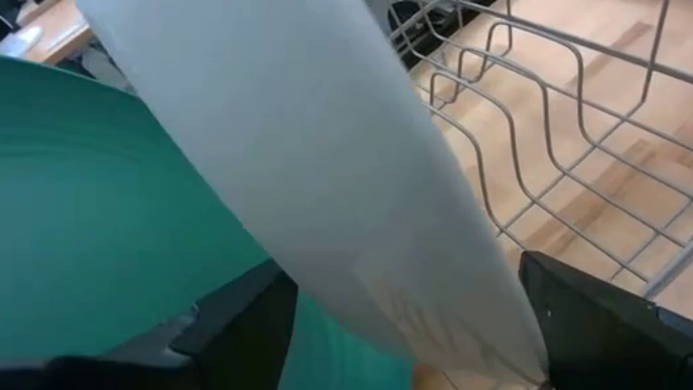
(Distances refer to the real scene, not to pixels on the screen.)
Measured point to point, pixel (314,265) and pixel (604,223) are twenty-two centimetres apart.
Pixel (604,223) appears at a camera distance of twenty-four centimetres.
The extra depth of pixel (431,89) over pixel (593,170) is ten centimetres.
distance from pixel (431,89) to pixel (659,124) is roughly seventeen centimetres
As the crow flies, pixel (334,172) to pixel (272,16) is two centimetres.
The camera depth at pixel (314,265) is eight centimetres.
Of pixel (272,16) and pixel (659,124), the one with the larger depth is pixel (659,124).
By my estimate, pixel (334,172) is six centimetres from the camera.
